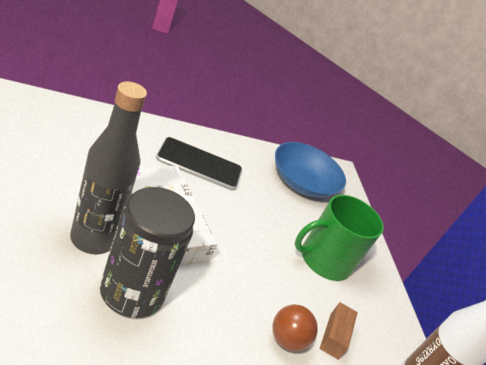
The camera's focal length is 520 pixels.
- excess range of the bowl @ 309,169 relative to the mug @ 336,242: 23.7 cm
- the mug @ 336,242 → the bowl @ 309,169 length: 26.0 cm
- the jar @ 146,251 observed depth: 53.7 cm
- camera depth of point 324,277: 78.0 cm
